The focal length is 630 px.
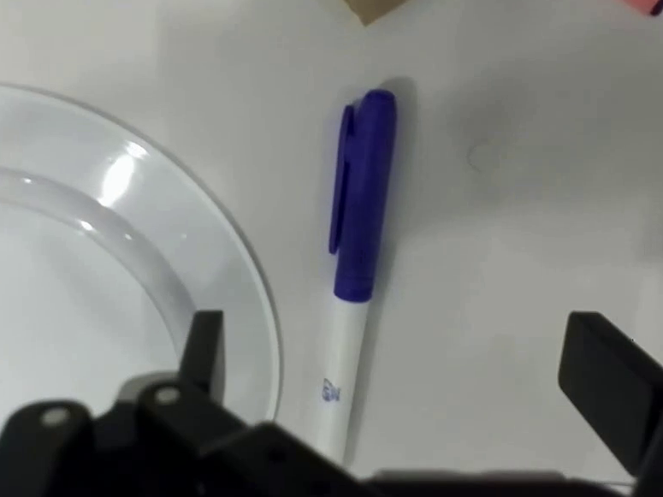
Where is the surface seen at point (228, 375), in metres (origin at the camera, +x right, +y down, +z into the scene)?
(-0.036, 0.044, 0.217)

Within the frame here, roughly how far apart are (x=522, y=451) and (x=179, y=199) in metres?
0.154

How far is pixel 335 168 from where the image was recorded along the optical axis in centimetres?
19.6

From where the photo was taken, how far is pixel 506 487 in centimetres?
9.6

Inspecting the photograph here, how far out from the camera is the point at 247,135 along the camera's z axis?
19.0cm

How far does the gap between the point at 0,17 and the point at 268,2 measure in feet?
0.253

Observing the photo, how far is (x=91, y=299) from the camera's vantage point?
0.670 feet

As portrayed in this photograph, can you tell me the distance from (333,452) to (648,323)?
0.116m

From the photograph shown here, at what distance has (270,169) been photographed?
0.638ft

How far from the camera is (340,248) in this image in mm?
199

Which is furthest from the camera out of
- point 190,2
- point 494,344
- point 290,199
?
point 494,344

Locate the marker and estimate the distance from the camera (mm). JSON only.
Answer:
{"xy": [356, 275], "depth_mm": 197}

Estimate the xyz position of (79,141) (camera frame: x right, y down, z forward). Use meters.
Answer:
(-0.077, -0.033, 0.187)

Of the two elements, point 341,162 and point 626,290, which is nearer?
point 341,162

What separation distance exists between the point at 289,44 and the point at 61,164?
0.079 m

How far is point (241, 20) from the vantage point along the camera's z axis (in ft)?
0.588

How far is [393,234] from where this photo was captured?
0.204 m

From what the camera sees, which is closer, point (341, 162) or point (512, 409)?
point (341, 162)
